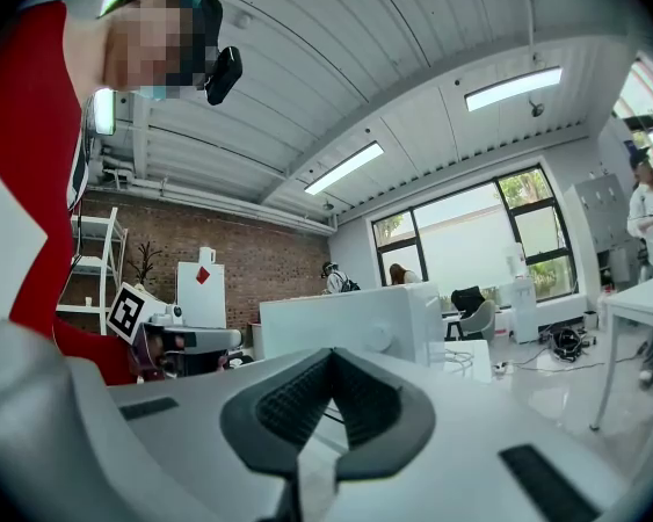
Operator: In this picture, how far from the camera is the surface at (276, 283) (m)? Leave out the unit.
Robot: 3.11
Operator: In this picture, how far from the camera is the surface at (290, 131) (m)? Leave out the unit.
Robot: 1.77
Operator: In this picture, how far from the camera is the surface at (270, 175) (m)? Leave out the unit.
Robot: 2.47
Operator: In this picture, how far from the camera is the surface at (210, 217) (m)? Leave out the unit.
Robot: 2.47
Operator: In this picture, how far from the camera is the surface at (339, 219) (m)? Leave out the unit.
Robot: 4.06
